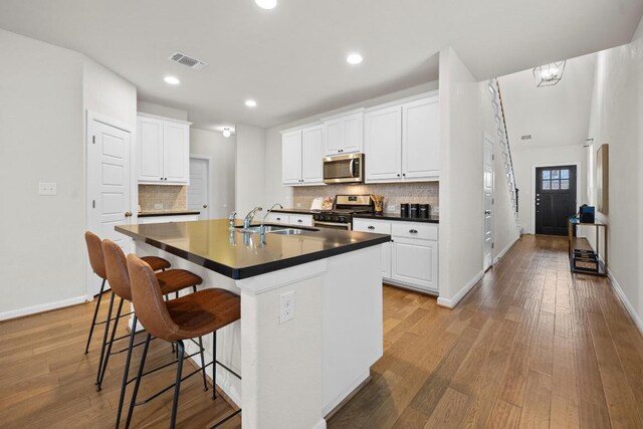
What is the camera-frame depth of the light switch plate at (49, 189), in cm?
299.2
